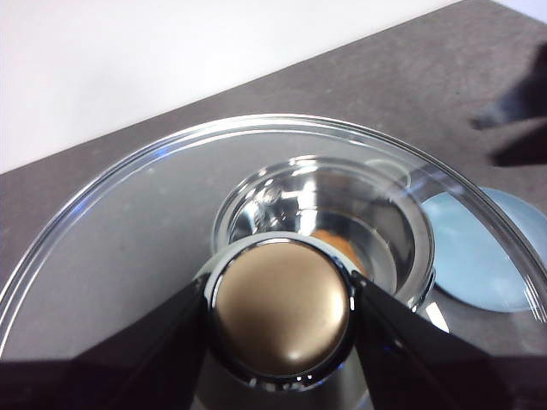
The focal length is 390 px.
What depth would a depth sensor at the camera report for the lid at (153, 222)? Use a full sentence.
The estimated depth of the lid at (153, 222) from the camera is 57.0 cm.
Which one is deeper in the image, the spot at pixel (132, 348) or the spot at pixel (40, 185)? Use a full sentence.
In this photo, of the spot at pixel (40, 185) and the spot at pixel (132, 348), the more distant one is the spot at pixel (40, 185).
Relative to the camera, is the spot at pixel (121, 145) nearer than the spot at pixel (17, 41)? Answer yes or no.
No.
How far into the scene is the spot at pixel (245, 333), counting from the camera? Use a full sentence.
The distance from the camera to the spot at pixel (245, 333) is 9.9 cm.
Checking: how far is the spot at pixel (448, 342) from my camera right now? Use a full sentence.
The camera is separated from the spot at pixel (448, 342) by 8.4 cm.
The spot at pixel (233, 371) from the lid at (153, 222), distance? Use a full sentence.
The distance from the spot at pixel (233, 371) to the lid at (153, 222) is 50.0 cm.
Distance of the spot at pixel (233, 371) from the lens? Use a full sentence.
Looking through the camera, the spot at pixel (233, 371) is about 9.7 cm away.
